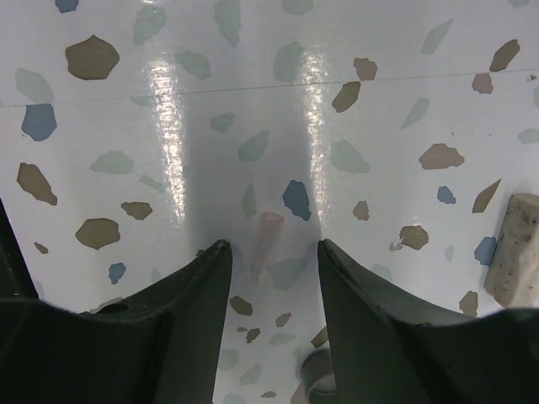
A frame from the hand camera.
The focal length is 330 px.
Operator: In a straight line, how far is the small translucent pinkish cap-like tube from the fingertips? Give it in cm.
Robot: approx. 1.1 centimeters
